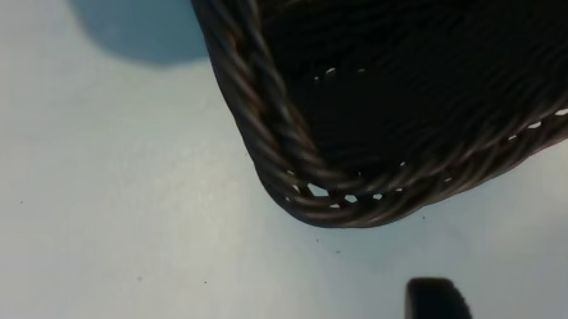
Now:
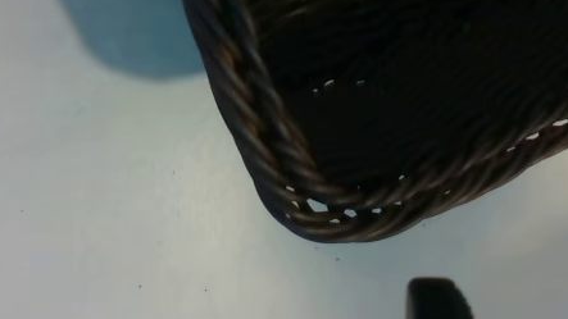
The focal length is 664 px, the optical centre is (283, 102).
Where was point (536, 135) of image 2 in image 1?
[538, 123]
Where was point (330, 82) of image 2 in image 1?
[331, 70]
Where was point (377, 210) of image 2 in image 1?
[378, 196]
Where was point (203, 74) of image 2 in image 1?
[205, 57]
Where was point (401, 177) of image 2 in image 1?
[403, 163]
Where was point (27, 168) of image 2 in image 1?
[26, 152]
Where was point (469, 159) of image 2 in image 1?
[471, 146]
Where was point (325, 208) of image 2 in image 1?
[325, 193]
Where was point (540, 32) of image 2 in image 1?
[543, 23]
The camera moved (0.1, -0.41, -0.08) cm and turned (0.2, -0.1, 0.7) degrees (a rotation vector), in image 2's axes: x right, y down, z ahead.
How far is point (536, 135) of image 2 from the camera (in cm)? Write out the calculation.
Same point in image 1: (538, 123)
Lens distortion: small
Without the rotation = (538, 123) rotated by (-0.2, 0.1, -0.7) degrees = (540, 122)
Parallax in y = 122 − 135 = -13 px
Pixels from centre = 122 − 102 = 20 px
Depth = (focal length × move down − pixels from centre × move ahead) / parallax = (664 × (-0.41) − 20 × (-0.08)) / (-13) = (-272.24 − (-1.6)) / (-13) = -270.64 / (-13) = 20.8 cm
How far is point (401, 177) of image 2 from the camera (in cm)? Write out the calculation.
Same point in image 1: (403, 163)
Lens distortion: small
Without the rotation = (403, 163) rotated by (-0.2, 0.1, -0.7) degrees = (405, 164)
Parallax in y = 164 − 177 = -13 px
Pixels from centre = 164 − 102 = 62 px
Depth = (focal length × move down − pixels from centre × move ahead) / parallax = (664 × (-0.41) − 62 × (-0.08)) / (-13) = (-272.24 − (-4.96)) / (-13) = -267.28 / (-13) = 20.6 cm
